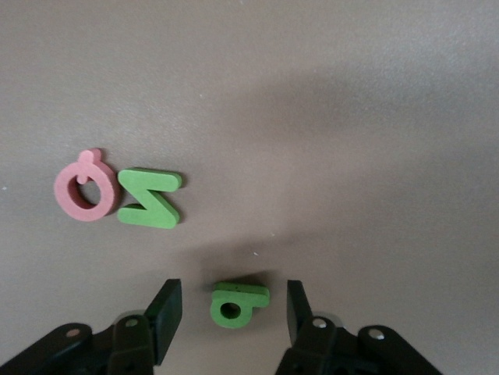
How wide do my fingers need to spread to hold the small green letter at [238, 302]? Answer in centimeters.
Roughly 2.9 centimeters.
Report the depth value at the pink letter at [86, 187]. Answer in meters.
It's 0.167 meters away.
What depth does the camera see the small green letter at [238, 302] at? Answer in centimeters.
Looks like 16.9 centimeters.
